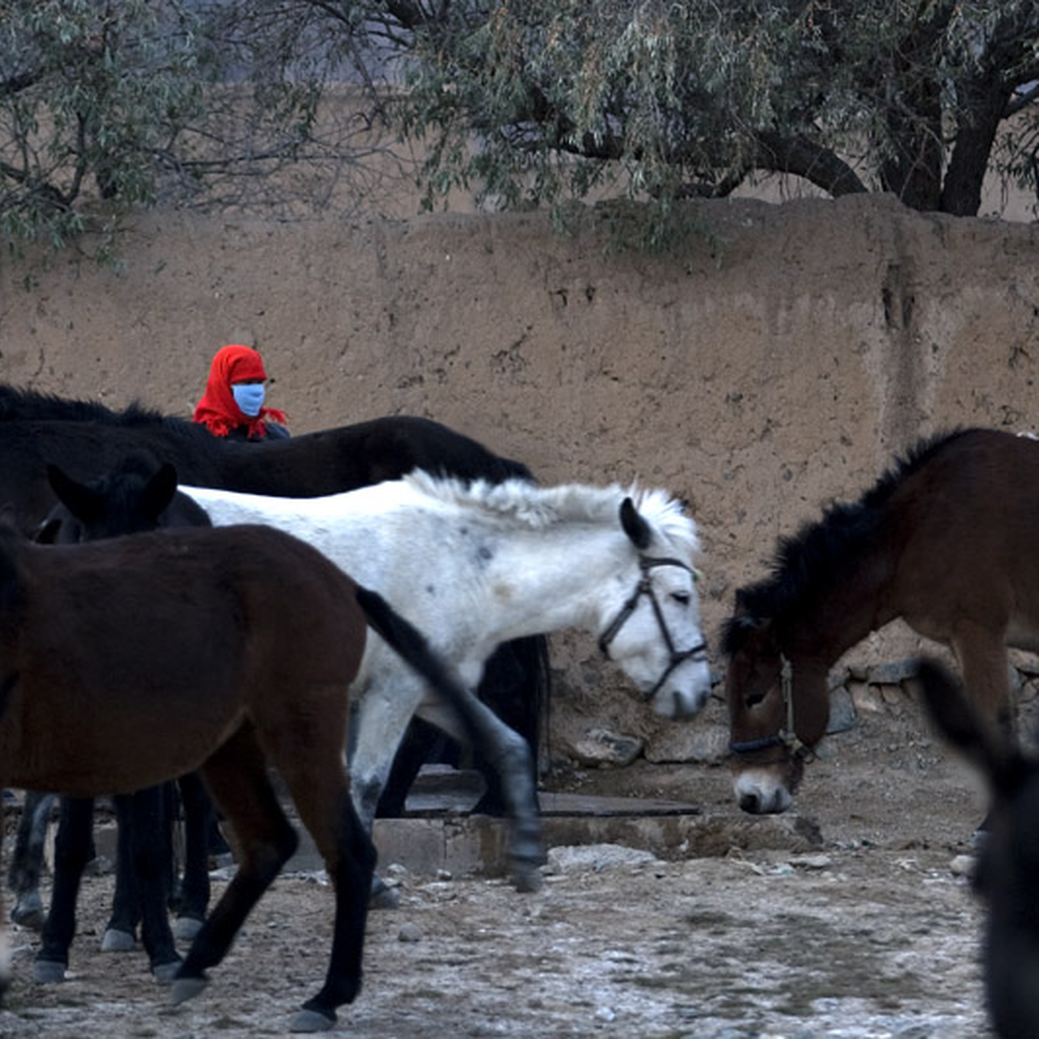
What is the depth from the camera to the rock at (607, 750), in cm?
2109.4
